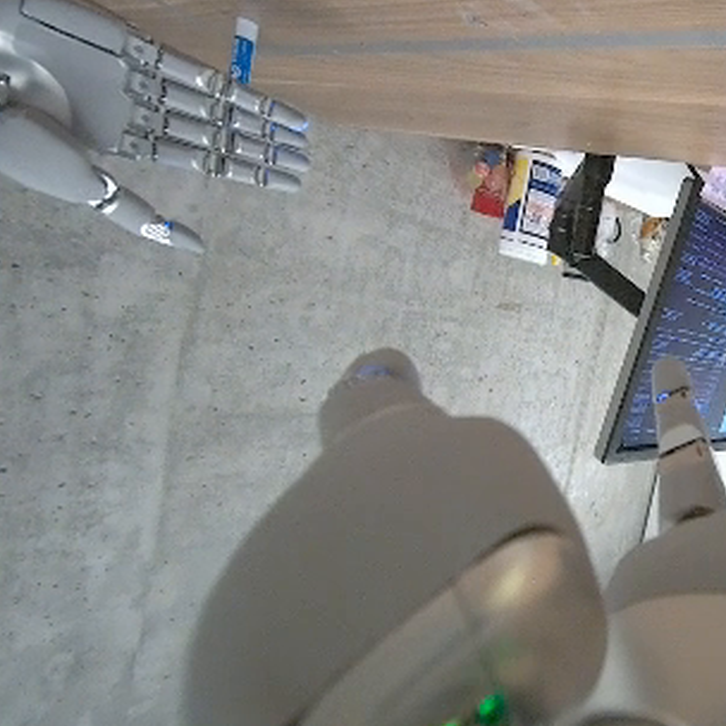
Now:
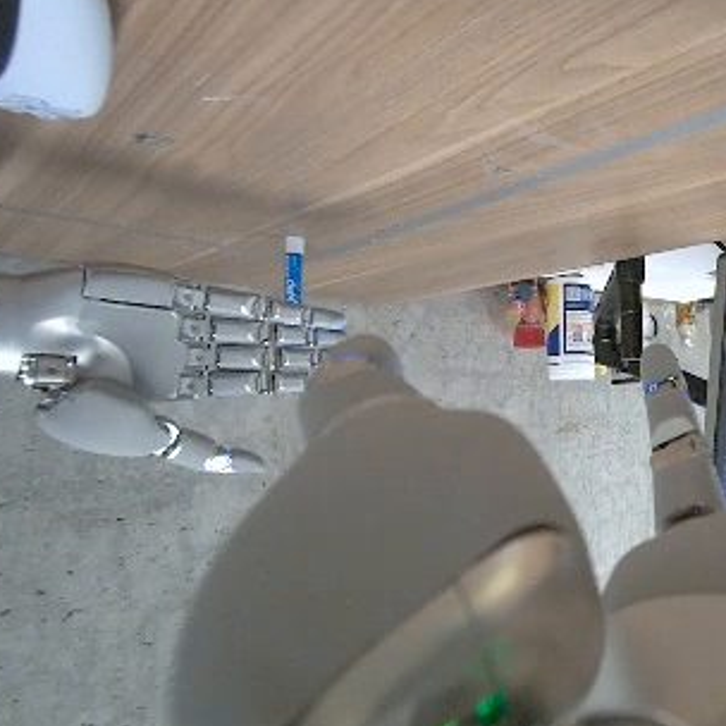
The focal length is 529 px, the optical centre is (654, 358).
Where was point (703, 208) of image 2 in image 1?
[678, 126]
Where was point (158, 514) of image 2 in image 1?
[59, 272]
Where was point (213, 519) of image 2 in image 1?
[120, 293]
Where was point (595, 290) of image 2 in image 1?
[564, 176]
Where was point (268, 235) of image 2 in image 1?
[219, 9]
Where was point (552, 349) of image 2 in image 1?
[508, 224]
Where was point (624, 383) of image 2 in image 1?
[574, 278]
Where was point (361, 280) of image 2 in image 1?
[317, 90]
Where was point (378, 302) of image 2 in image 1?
[333, 120]
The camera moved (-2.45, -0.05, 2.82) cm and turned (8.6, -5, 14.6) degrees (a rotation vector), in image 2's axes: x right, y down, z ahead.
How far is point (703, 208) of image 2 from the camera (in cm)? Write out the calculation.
Same point in image 1: (678, 126)
Lens distortion: small, but non-square pixels can throw off triangulation
Depth by eye ≈ 53.5 cm
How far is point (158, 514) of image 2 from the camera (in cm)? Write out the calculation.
Same point in image 1: (59, 272)
Lens distortion: small, but non-square pixels can throw off triangulation
Depth by eye ≈ 73.2 cm
